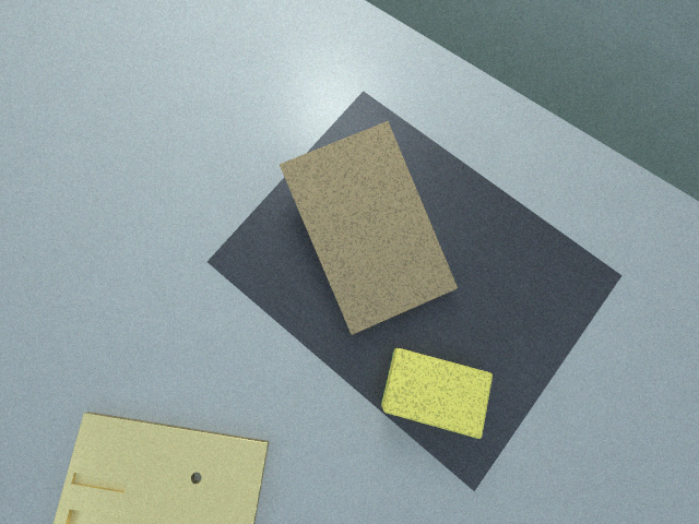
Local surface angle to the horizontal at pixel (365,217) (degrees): 12
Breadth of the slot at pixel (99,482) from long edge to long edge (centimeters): 1.1
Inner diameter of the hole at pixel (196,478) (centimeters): 1.1
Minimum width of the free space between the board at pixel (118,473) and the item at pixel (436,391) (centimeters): 12.4
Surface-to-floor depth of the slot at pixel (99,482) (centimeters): 0.4
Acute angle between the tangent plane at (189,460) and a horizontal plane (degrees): 0
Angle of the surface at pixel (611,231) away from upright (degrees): 90
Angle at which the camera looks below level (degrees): 78
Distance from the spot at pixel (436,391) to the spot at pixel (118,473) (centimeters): 33.3
